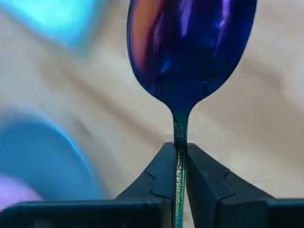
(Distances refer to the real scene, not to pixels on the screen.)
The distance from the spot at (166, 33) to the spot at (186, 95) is 1 in.
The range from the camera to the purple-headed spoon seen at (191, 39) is 3 in.
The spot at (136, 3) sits 4 in from the camera.
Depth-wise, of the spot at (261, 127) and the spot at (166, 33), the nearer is the spot at (166, 33).
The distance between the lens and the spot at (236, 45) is 3 in.
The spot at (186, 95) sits 4 in from the camera.
